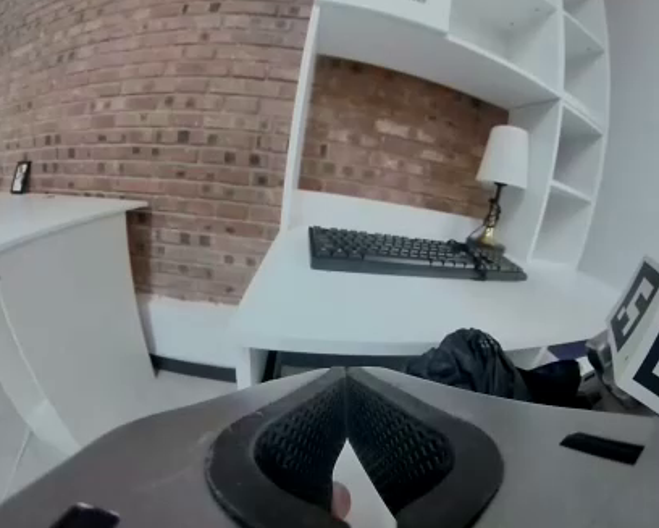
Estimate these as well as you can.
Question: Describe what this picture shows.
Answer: A gripper's view of a room with a brick wall and a white desk and shelving unit holding a black keyboard and a small lamp, with dark crumpled material in front of the desk.

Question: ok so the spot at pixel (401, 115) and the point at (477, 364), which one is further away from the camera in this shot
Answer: The spot at pixel (401, 115) is more distant.

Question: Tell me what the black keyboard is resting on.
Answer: The white desk

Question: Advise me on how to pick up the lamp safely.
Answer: Grip it by its sturdy base or stem rather than the shade, and keep the cord from snagging.

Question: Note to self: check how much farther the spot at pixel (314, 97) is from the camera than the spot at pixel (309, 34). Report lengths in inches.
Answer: Something like 11.8 inches.

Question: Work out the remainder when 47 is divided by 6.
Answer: The remainder is 5, since 6 times 7 is 42.

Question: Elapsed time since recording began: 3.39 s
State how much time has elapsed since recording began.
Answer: 3.39 seconds have elapsed since recording began.

